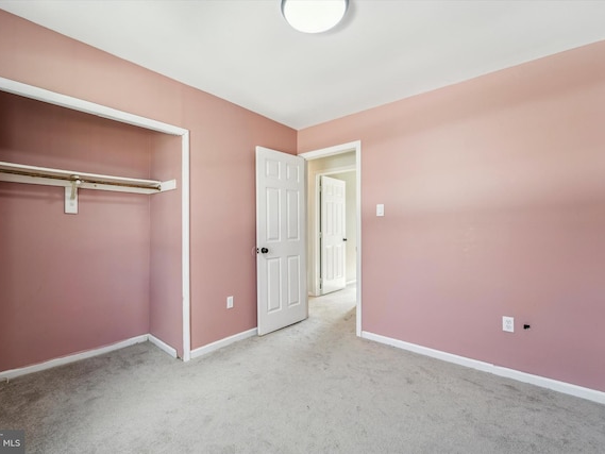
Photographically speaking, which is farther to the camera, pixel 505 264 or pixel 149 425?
pixel 505 264

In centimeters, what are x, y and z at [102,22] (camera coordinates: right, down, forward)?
(-123, -126, 164)

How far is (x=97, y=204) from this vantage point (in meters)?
2.51

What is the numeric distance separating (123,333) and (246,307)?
124 centimetres

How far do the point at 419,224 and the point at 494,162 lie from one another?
30.1 inches

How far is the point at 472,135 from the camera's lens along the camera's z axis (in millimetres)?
2375

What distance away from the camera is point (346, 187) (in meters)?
5.42

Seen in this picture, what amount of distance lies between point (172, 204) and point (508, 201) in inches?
113

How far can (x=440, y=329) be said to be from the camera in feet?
8.30

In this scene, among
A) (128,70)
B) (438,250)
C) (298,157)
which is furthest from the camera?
(298,157)

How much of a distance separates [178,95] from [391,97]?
1990mm

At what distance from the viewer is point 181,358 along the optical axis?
2.42 m

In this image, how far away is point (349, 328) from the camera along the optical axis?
3.22m

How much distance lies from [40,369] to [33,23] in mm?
2540

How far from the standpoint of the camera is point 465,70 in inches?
89.6

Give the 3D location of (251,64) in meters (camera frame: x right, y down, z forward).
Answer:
(-0.40, -1.27, 2.12)

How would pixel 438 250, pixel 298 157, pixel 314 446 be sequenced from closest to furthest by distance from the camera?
pixel 314 446 < pixel 438 250 < pixel 298 157

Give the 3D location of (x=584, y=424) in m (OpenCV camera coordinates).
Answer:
(1.68, 1.18, 1.71)

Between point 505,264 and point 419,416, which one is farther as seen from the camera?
point 505,264

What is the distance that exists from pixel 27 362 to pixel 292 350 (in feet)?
7.21

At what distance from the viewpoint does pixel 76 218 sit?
2379 mm

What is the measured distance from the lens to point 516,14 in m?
1.69

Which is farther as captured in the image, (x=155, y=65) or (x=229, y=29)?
(x=155, y=65)
